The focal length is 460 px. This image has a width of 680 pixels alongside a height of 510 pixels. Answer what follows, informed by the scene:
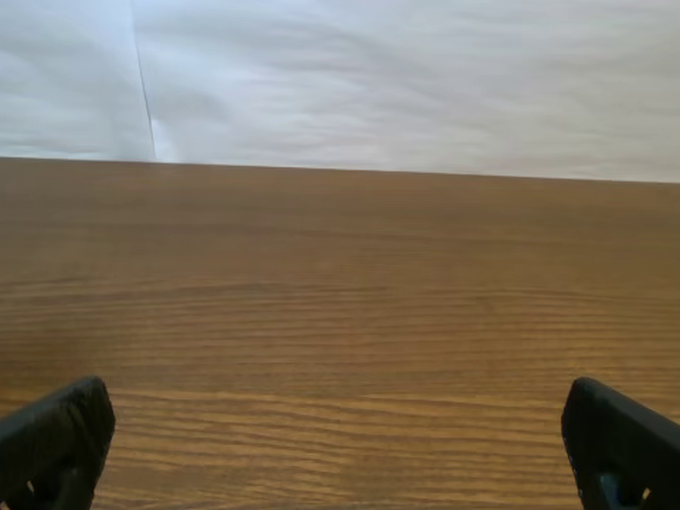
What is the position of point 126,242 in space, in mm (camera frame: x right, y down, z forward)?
(-208, -12, 451)

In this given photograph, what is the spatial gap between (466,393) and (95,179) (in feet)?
1.641

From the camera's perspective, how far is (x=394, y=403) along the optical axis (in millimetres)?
305

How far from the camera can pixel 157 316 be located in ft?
1.196

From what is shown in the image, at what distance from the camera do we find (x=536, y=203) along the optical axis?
567 mm

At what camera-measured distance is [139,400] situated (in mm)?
297

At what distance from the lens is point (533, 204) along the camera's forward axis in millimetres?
563

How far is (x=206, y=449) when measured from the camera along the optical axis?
27.0 centimetres

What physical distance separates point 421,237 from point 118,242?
11.97 inches

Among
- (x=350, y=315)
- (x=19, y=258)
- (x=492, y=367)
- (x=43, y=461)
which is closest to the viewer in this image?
(x=43, y=461)

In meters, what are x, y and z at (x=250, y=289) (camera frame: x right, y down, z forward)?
(-0.077, 0.030, 0.398)

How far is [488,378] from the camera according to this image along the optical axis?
1.072 feet

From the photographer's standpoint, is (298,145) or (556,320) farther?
(298,145)

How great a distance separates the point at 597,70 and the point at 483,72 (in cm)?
13.5

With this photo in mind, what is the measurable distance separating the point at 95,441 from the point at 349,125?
0.540 metres

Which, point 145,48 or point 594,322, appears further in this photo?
point 145,48

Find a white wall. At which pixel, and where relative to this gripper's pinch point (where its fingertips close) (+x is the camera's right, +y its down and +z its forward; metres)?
(454, 85), offset (0.137, -0.235, 0.463)

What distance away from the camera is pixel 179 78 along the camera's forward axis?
0.558m
